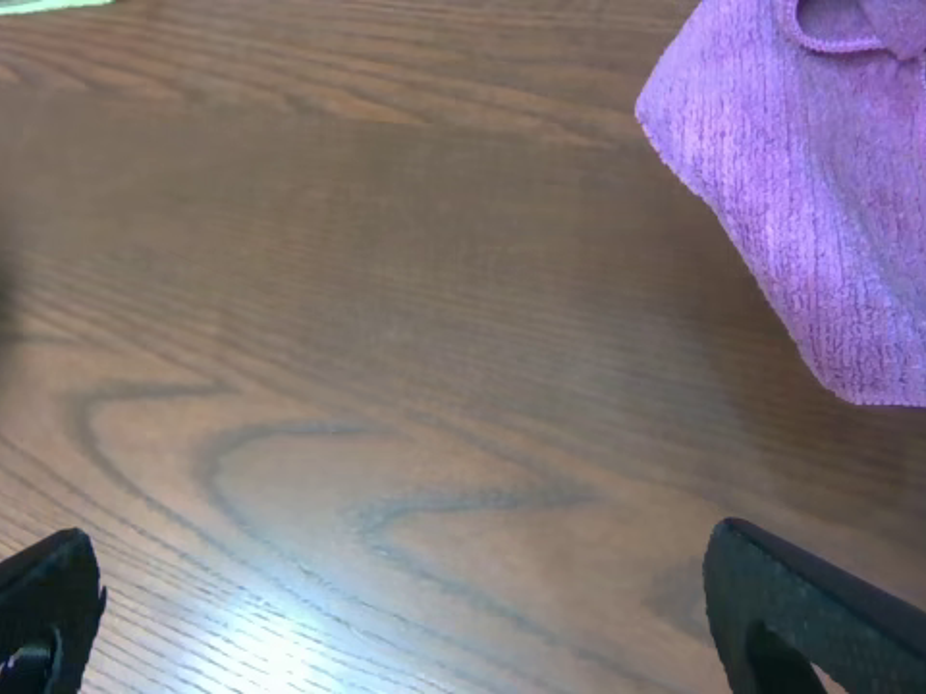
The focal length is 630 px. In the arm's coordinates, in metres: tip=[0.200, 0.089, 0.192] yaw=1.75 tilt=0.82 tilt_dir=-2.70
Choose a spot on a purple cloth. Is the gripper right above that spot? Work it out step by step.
Purple cloth: pixel (803, 128)
Going straight down, the gripper lands at: (508, 576)
Offset right in the image ≈ 0.131 m
Offset up in the image ≈ 0.167 m
Image right, in the arm's axes = (cos(yaw), sin(yaw)) = (cos(1.75), sin(1.75)) = (-0.178, 0.984)
Image up, in the arm's axes = (-sin(yaw), cos(yaw)) = (-0.984, -0.178)
Move = offset right · image right + offset up · image up = 0.131 · (-0.178, 0.984) + 0.167 · (-0.984, -0.178) = (-0.188, 0.099) m
Target = tip + move = (0.200, 0.089) + (-0.188, 0.099) = (0.012, 0.188) m
Distance to move = √((-0.188)² + 0.099²) = 0.212 m
Lined up (within 0.02 m)? 0.212 ≥ 0.02, so no
